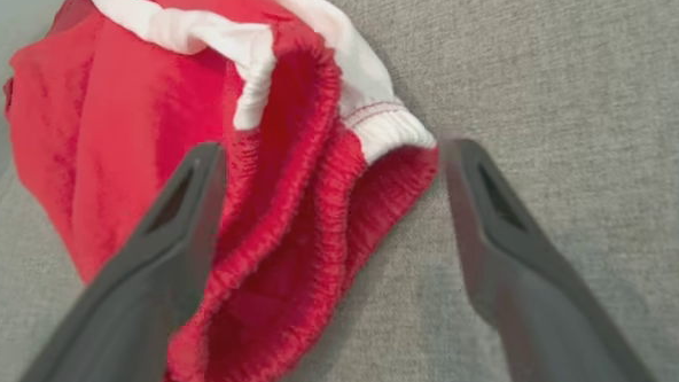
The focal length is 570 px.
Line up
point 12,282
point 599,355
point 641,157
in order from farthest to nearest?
point 12,282, point 641,157, point 599,355

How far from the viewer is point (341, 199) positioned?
154 mm

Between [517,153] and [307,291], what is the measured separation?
0.068m

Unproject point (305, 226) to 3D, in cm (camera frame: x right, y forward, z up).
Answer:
(-0.9, 15.8, -1.0)

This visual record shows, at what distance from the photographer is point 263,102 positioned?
0.148 meters

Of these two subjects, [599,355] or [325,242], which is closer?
[599,355]

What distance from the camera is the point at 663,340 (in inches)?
4.92

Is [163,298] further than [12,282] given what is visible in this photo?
No

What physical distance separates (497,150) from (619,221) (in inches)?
1.41

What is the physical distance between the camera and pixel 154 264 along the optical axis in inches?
3.23

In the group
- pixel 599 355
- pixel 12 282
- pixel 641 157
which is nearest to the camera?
pixel 599 355

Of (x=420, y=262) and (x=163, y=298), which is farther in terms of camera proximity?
(x=420, y=262)

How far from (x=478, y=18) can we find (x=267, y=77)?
0.074m

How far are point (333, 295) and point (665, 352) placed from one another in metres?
0.078

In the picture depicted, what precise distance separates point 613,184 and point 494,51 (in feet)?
0.175

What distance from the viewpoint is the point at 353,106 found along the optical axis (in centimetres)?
16.2

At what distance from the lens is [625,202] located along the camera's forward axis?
137 mm

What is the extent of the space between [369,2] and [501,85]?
68 mm

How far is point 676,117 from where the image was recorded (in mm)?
136

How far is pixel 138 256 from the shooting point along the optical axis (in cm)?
8.3

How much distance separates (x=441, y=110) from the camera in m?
0.173

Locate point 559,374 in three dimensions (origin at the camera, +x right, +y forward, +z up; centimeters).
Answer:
(2.6, 7.2, -2.1)

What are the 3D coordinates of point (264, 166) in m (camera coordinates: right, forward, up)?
(-0.020, 0.151, 0.006)
